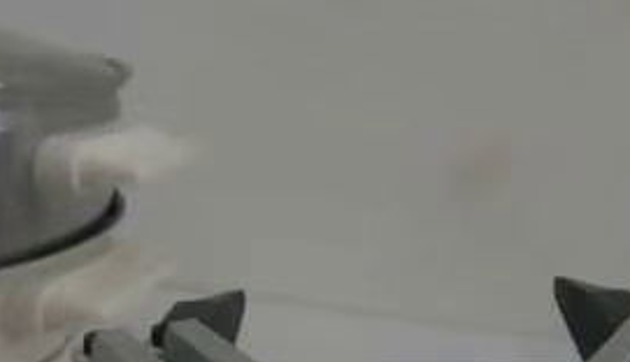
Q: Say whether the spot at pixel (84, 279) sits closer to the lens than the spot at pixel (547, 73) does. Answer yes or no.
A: Yes.
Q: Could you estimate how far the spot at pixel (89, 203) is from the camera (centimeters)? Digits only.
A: 36.5
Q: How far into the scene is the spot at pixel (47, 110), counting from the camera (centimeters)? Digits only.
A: 31.9
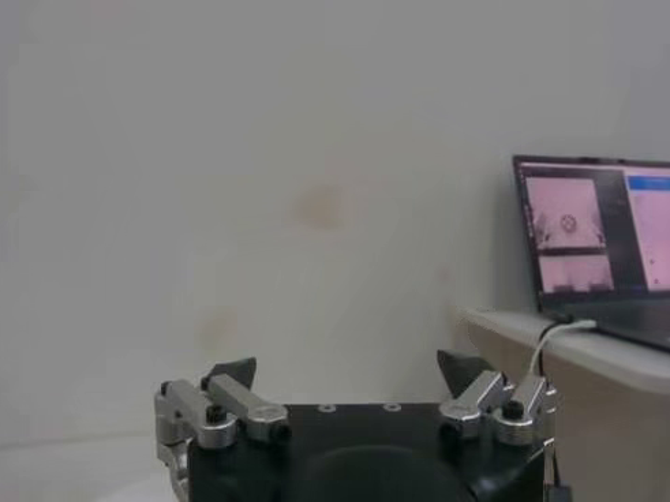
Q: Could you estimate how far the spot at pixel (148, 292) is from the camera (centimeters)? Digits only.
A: 62.7
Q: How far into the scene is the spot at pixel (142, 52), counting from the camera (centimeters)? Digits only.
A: 62.1
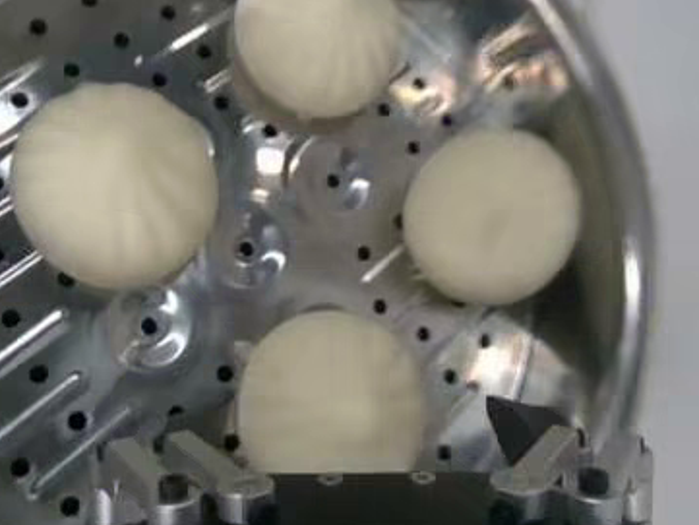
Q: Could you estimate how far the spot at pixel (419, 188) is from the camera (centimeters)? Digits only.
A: 27.5
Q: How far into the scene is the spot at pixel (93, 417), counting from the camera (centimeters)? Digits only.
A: 23.9
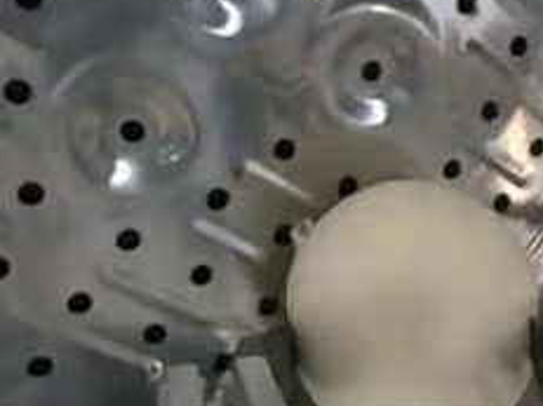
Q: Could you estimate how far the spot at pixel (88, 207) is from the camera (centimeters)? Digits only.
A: 22.5
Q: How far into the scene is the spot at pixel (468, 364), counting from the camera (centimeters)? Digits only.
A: 22.3
